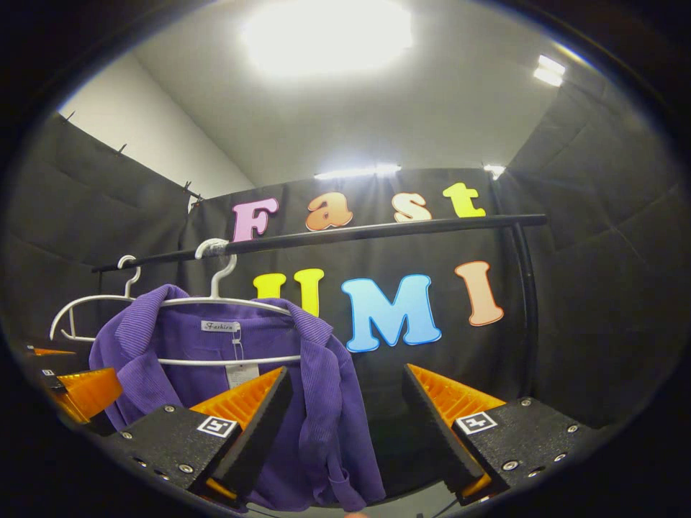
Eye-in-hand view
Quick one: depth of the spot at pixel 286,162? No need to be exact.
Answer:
Approximately 248 centimetres
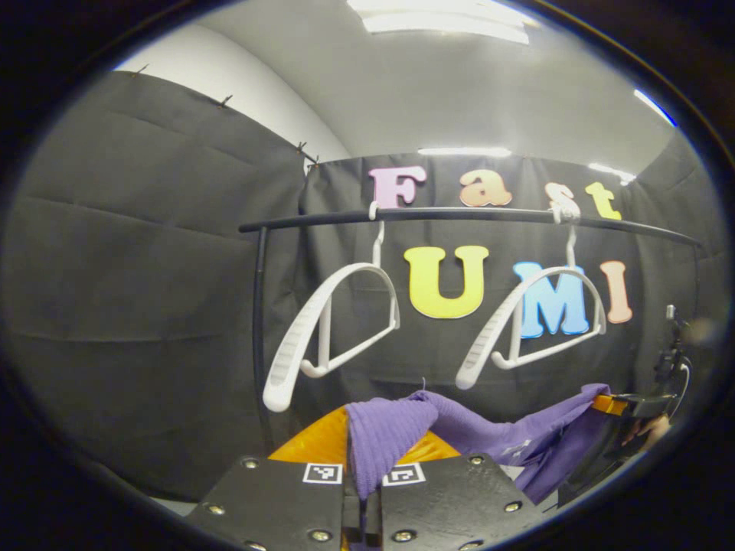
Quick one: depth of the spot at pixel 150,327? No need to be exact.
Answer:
Approximately 51 centimetres
